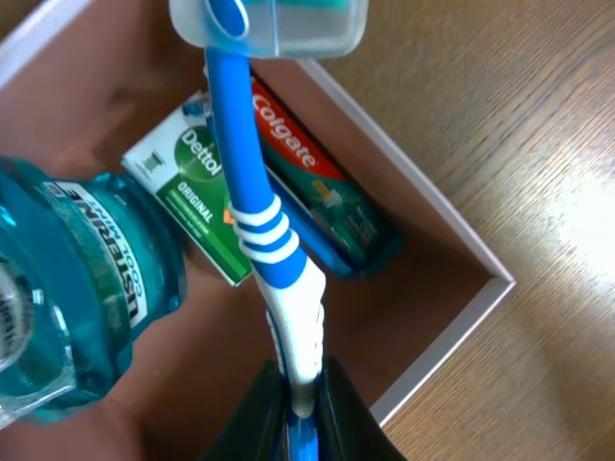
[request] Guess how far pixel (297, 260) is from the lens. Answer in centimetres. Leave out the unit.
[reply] 8.0
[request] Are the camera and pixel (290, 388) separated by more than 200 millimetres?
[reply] No
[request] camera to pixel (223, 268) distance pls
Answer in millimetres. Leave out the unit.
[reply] 216
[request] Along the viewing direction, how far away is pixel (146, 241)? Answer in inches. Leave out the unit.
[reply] 7.4
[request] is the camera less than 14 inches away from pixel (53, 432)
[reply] Yes
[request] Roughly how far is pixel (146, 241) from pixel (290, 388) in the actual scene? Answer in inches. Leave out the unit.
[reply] 4.9
